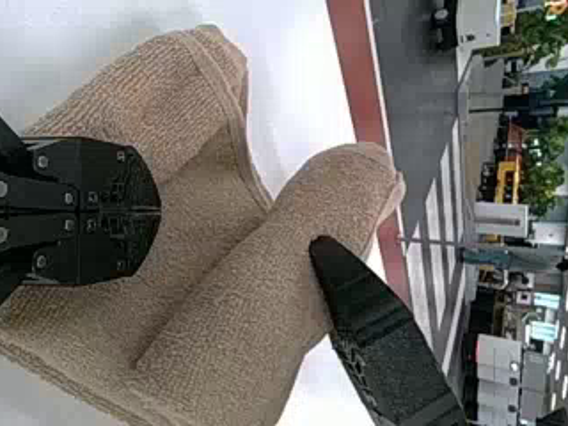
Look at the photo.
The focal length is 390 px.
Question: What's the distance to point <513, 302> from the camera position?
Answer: roughly 9.06 m

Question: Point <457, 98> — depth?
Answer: roughly 5.94 m

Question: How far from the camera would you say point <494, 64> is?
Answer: roughly 8.31 m

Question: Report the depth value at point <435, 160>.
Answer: roughly 4.82 m

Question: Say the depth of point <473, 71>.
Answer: roughly 6.85 m

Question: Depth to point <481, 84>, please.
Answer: roughly 7.63 m

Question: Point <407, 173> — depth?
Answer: roughly 3.77 m

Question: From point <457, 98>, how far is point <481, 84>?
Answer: roughly 2.28 m

